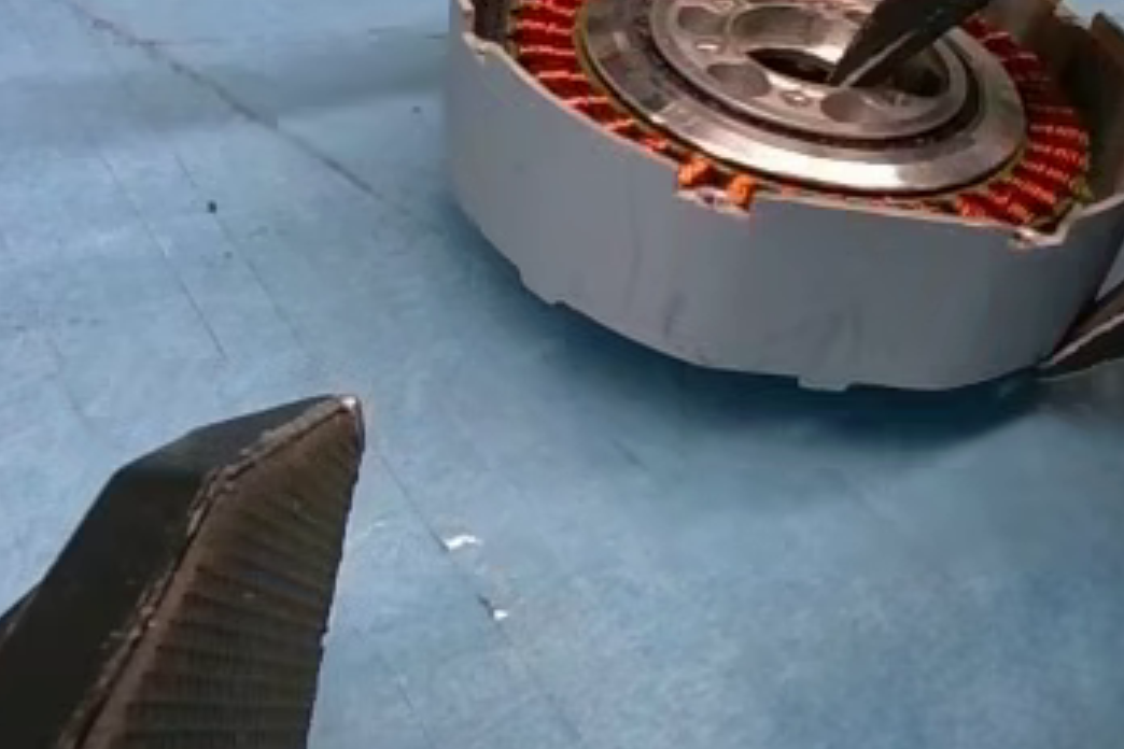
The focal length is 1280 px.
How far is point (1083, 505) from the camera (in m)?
0.157
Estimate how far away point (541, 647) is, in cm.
12.8
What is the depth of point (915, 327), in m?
0.143
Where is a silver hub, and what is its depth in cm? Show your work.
Location: (718, 46)
Edge pixels: (582, 31), (1022, 119)
Span in pixels = sqrt((1022 - 582)^2 + (119 - 31)^2) = 449 px
Physical span: about 5.8 cm
Depth = focal length * physical span / span in pixels = 1280 * 5.8 / 449 = 16.5 cm
